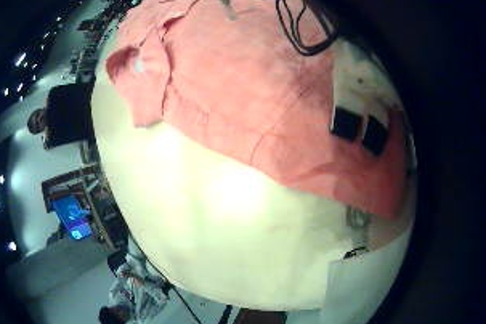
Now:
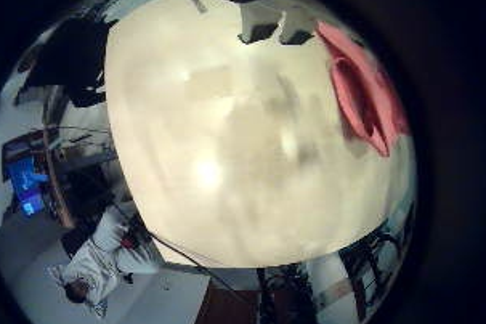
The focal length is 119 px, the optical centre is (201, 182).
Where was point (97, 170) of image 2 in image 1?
hidden
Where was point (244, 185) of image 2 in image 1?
[166, 233]
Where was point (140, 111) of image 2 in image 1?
[114, 179]
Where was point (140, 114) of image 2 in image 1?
[115, 181]
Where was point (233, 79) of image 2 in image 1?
[132, 151]
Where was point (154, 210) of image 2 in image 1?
[141, 243]
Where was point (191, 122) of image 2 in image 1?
[130, 188]
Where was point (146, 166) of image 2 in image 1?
[127, 213]
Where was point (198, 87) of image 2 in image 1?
[124, 163]
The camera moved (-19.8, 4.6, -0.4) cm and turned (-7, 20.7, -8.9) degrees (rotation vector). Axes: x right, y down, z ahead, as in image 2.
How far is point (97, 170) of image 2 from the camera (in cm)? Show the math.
Same point in image 1: hidden, so can't triangulate
Depth ≈ 143.5 cm
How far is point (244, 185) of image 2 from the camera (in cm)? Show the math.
Same point in image 1: (166, 233)
Lens distortion: small
Corrected for the turn = (166, 233) rotated by (7, -20.7, 8.9) degrees = (106, 215)
Shift in x = 106 - 244 = -138 px
Pixels from centre = 106 - 201 = -95 px
Depth = (focal length × move right - pixels from centre × move ahead) / shift = (119 × (-19.8) - (-95) × (-0.4)) / (-138) = (-2356.2 - 38) / (-138) = -2394.2 / (-138) = 17.3 cm
